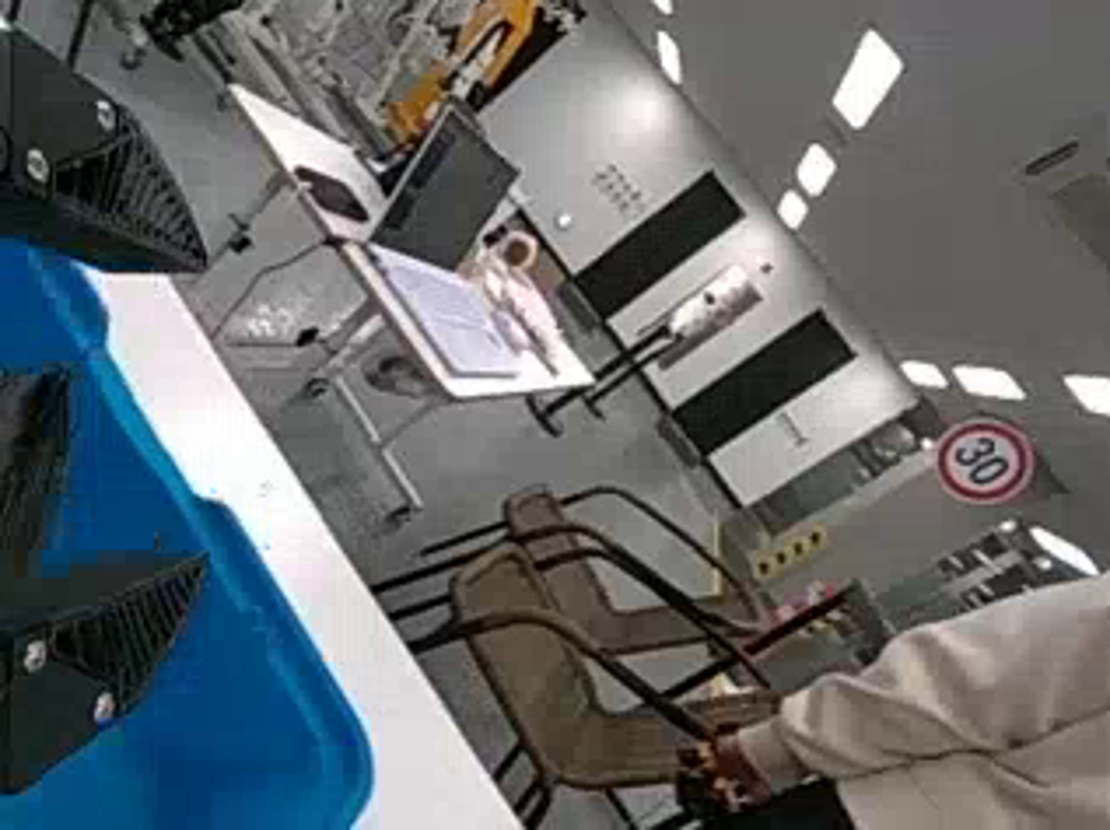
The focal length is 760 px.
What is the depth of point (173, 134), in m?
2.705
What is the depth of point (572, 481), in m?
4.404
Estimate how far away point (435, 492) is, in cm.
268.6
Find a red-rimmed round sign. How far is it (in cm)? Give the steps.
Pixel: (985, 453)
Edges: (985, 422), (985, 502)
Span in pixels = 502 - 422 = 80 px
Actual span: about 44.1 cm
Distance = focal length * actual span / span in pixels = 760 * 44.1 / 80 = 418.9 cm
